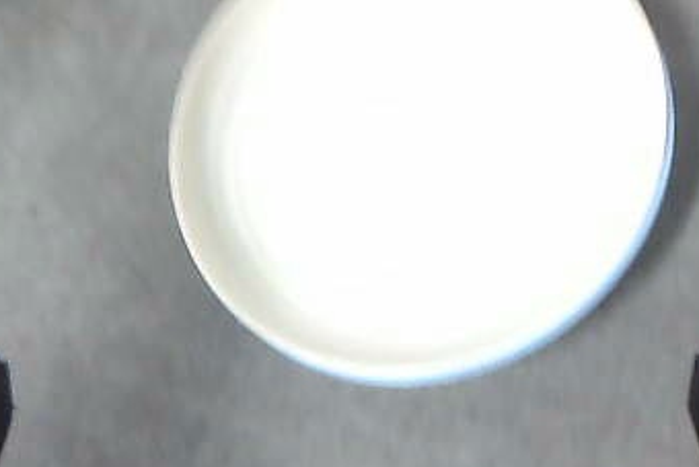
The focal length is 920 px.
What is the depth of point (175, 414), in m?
0.392
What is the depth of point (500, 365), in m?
0.351
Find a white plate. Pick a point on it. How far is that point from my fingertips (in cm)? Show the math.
Where the fingertips would meet: pixel (357, 382), depth ≈ 12.3 cm
White plate: pixel (422, 132), depth ≈ 39.2 cm
Forward = object depth - fingertip depth = 39.2 - 12.3 = 26.9 cm
Right of the fingertips ≈ 3.0 cm
Down from the fingertips ≈ -4.1 cm
Straight-line distance = √(forward² + right² + down²) = √(26.9² + 3.0² + (-4.1)²) = 27.4 cm
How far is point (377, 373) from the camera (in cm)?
34.1
